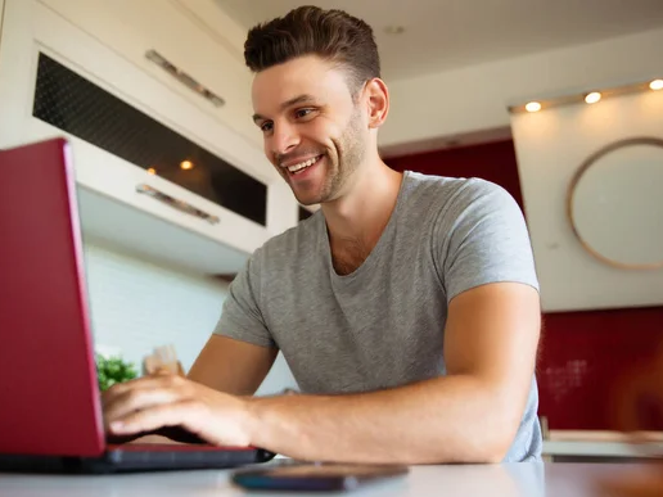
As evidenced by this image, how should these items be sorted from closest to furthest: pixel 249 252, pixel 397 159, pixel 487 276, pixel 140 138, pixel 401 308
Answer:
1. pixel 487 276
2. pixel 401 308
3. pixel 140 138
4. pixel 249 252
5. pixel 397 159

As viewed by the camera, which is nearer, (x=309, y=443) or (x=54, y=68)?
(x=309, y=443)

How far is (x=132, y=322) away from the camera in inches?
93.7

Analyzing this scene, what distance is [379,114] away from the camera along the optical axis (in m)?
1.40

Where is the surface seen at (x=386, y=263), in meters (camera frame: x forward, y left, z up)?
(1.16, -0.10, -0.03)

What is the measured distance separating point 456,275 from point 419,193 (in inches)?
12.1

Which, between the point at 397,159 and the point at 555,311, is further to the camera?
the point at 397,159

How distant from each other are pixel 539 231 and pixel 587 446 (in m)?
0.88

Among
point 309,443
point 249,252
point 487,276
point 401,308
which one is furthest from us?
point 249,252

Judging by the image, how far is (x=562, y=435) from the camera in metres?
2.60

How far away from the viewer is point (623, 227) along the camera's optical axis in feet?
8.45

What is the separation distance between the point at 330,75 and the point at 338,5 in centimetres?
147

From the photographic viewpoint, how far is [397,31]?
276cm

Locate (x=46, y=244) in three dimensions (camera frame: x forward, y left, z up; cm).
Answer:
(42, 19, 0)

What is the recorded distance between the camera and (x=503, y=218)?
0.98 meters

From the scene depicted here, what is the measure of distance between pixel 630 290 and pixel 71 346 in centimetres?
258

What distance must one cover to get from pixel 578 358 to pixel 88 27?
91.4 inches

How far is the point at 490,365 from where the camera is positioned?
2.49 ft

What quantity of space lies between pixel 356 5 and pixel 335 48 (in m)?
1.41

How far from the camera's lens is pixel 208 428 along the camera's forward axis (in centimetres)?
62

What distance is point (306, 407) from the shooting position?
67cm

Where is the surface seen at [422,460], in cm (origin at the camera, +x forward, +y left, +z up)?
(67, -10, -22)

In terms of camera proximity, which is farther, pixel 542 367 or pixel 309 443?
pixel 542 367
